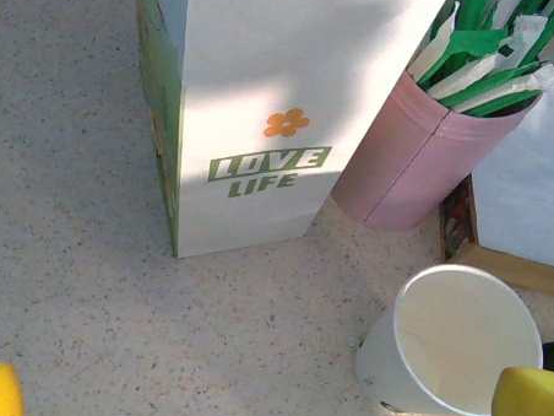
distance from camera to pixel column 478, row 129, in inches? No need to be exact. 12 inches.
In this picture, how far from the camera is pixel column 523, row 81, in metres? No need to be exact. 0.24 metres.
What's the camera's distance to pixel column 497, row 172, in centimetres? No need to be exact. 44 centimetres.
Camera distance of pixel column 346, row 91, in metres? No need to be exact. 0.24 metres.
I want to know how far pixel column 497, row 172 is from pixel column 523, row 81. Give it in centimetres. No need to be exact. 21 centimetres.
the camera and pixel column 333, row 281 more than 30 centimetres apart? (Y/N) Y.
